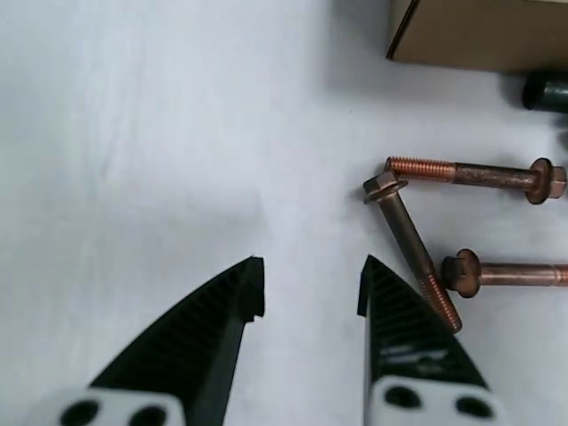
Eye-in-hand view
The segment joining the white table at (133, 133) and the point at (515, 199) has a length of 18.2 cm.
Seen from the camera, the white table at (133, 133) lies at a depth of 19.5 cm.
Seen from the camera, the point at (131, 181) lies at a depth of 19.1 cm.
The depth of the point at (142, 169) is 19.2 cm.
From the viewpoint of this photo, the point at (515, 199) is 18.6 cm away.
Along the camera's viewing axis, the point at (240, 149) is 19.2 cm out.
